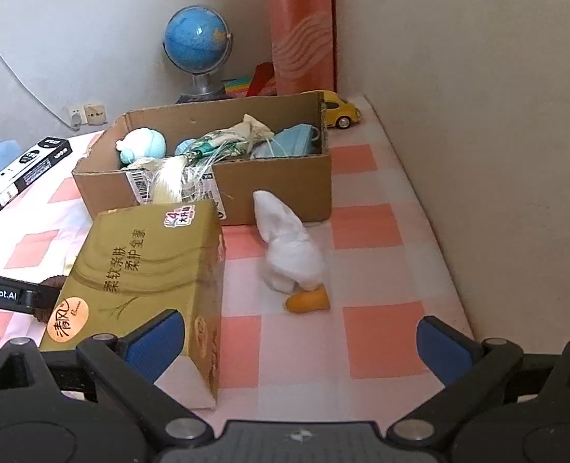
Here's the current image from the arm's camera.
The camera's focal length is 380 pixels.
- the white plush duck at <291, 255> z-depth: 25 centimetres
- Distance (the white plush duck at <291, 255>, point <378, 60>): 34 centimetres
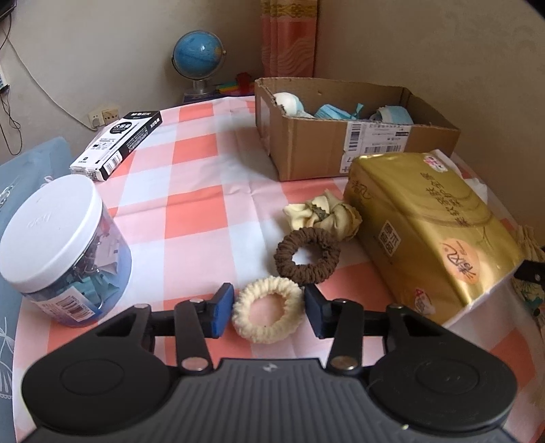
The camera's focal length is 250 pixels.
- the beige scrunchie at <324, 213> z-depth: 19 centimetres
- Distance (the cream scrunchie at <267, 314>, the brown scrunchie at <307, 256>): 6 centimetres
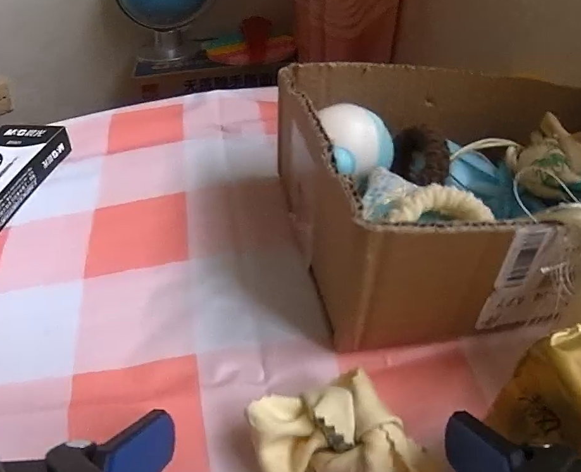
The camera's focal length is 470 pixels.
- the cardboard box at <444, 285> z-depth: 16 centimetres
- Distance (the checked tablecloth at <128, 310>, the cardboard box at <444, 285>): 14 centimetres
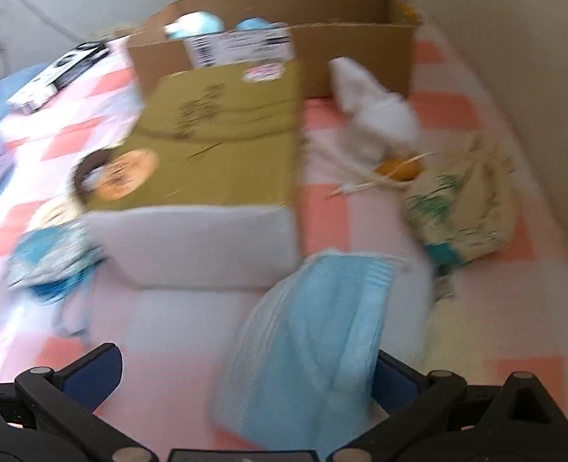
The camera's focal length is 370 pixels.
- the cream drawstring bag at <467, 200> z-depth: 18 centimetres
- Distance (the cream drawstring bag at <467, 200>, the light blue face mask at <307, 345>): 12 centimetres
